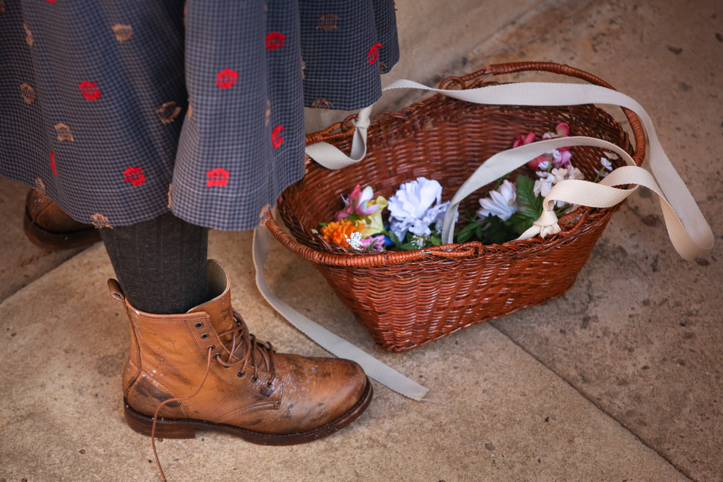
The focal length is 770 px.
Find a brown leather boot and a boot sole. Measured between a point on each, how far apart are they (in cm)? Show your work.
Brown leather boot: at (231, 376), depth ≈ 82.2 cm
Boot sole: at (245, 434), depth ≈ 87.8 cm
Difference in the image plane ≈ 7.6 cm
Depth difference = 87.8 − 82.2 = 5.6 cm
Straight-line distance = √(difference in the image plane² + depth difference²) = √(7.6² + 5.6²) = 9.4 cm
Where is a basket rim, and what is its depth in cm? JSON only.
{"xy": [465, 246], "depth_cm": 82.9}
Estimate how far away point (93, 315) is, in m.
1.023
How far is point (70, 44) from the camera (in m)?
0.580
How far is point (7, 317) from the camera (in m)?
1.017
